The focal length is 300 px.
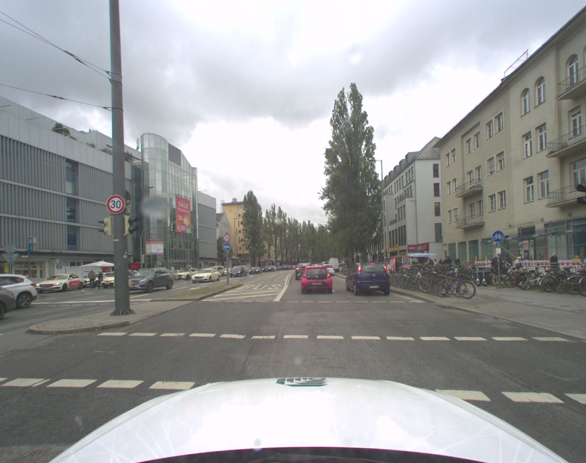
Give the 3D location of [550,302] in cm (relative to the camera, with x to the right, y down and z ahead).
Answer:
(845, 229, 966)

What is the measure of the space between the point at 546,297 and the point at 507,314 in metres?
4.35

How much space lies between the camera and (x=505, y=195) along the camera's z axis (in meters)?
30.8

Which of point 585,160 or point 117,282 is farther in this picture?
point 117,282

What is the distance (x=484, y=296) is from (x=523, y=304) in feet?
7.82

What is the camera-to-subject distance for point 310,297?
46.5ft

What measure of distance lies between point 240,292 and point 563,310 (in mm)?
14346

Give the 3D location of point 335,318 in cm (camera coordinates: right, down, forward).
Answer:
(120, 243, 832)

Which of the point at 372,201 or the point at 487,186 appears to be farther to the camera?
the point at 372,201

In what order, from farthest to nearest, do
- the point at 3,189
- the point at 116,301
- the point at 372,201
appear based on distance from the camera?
the point at 372,201
the point at 3,189
the point at 116,301

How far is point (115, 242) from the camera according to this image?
5135 centimetres

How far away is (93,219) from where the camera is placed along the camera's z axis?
4789 centimetres

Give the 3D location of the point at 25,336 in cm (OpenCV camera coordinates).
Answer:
(-631, 247, 706)

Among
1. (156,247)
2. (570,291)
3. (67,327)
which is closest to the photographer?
(67,327)

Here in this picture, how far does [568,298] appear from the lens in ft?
32.9

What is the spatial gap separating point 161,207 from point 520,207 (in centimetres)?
5197

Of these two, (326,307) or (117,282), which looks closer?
(326,307)

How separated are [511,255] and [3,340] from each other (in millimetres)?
32207

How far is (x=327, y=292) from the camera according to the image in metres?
16.1

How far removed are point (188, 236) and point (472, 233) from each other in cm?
5003

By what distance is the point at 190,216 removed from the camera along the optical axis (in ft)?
208

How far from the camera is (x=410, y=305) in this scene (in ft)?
34.1

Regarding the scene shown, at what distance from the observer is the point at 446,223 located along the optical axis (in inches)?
1684
